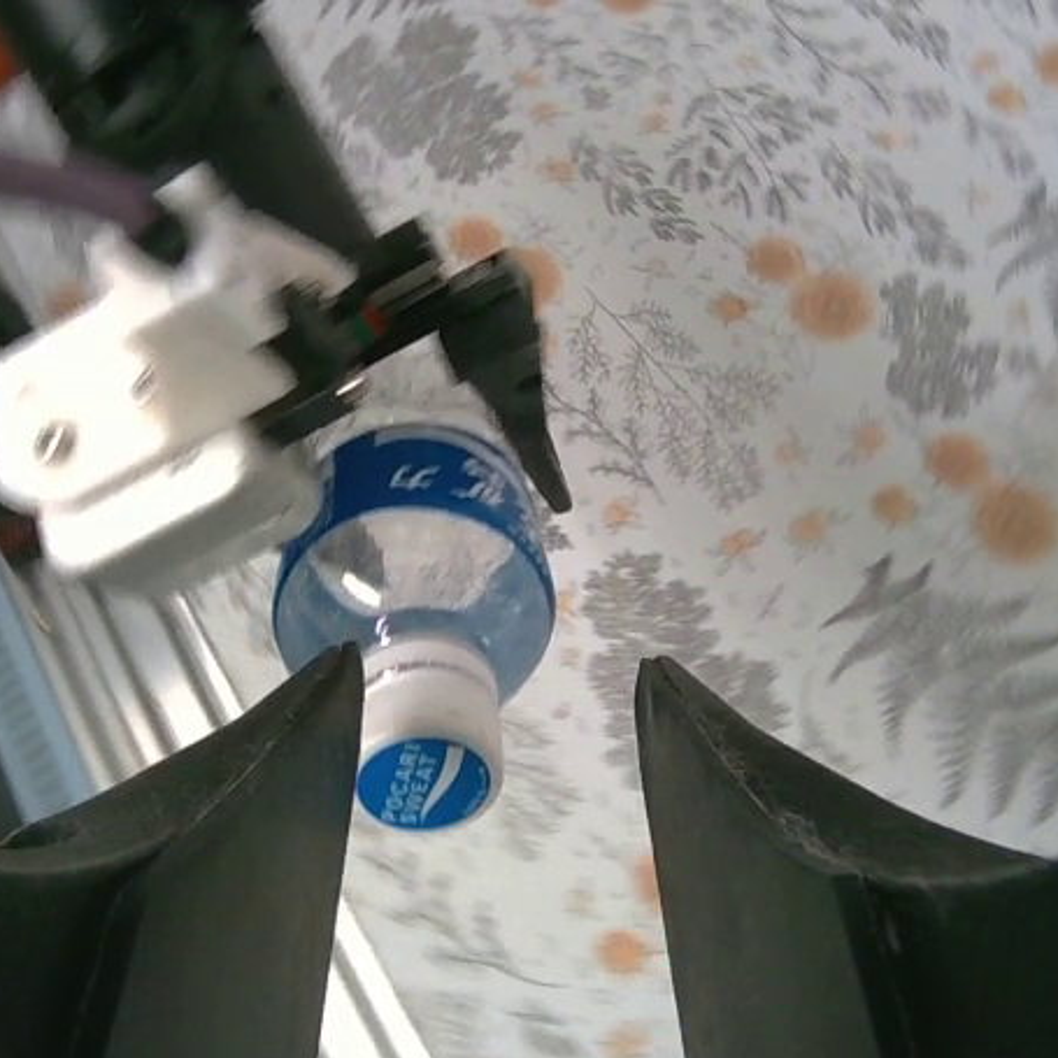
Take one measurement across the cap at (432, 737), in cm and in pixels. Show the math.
True size ≈ 3.8 cm
Opposite edges: (426, 830), (440, 635)
Size in the image = √((440 - 426)² + (830 - 635)²) = 196 px
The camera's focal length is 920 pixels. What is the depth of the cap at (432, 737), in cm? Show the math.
Distance from the camera = focal length × true size / size in the image = 920 × 3.8 / 196 = 17.8 cm
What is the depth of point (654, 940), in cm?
41.2
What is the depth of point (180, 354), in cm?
14.1
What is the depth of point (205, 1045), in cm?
7.4
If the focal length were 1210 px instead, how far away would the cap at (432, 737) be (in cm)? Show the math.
Distance from the camera = focal length × true size / size in the image = 1210 × 3.8 / 196 = 23.5 cm
